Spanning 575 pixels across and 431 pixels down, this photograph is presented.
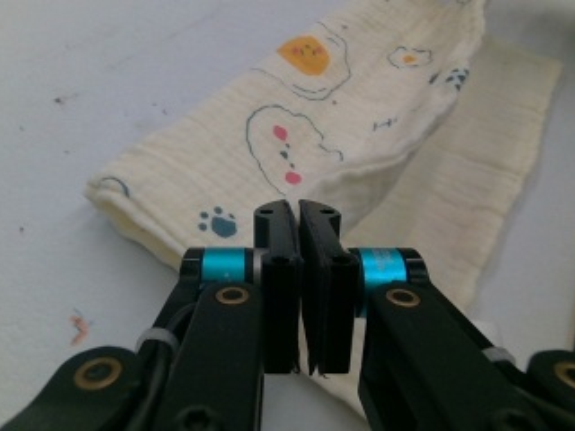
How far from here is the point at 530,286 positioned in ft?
0.56

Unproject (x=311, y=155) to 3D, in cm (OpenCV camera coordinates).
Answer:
(1.2, -3.1, 20.1)

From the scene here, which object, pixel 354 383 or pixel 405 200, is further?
pixel 405 200

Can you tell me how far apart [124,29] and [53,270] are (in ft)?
0.63

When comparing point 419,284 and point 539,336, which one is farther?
point 539,336

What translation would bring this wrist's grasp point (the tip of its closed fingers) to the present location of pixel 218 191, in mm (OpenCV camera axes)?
(-31, -18, 59)

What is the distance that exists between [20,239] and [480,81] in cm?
28.3

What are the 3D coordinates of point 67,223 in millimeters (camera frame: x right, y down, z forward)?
(-93, 3, 156)

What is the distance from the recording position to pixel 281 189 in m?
0.18

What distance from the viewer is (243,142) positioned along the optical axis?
195mm

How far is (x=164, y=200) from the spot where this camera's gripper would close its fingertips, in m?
0.07

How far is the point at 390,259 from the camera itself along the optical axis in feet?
0.28

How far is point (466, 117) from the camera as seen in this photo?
24.2 cm

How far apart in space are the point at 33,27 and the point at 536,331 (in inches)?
12.97

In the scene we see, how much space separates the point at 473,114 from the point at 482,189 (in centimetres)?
6.5

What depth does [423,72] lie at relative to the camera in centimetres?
25.7

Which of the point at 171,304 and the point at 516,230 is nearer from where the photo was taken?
the point at 171,304

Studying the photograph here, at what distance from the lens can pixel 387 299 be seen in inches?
2.85

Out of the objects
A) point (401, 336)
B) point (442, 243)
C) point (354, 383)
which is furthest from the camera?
point (442, 243)

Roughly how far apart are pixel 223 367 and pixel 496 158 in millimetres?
213

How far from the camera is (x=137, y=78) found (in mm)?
226

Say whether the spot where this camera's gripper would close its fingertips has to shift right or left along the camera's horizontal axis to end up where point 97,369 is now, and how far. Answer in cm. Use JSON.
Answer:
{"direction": "left", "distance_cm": 2.8}

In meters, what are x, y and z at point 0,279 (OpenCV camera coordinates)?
(-0.108, 0.024, 0.137)

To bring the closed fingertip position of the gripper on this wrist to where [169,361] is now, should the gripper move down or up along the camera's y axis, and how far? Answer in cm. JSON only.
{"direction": "down", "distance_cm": 1.7}

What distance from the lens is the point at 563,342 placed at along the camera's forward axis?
0.16m

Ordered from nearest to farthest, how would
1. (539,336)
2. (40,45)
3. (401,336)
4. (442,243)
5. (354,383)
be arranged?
1. (401,336)
2. (354,383)
3. (539,336)
4. (442,243)
5. (40,45)

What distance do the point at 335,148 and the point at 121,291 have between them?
0.413 feet
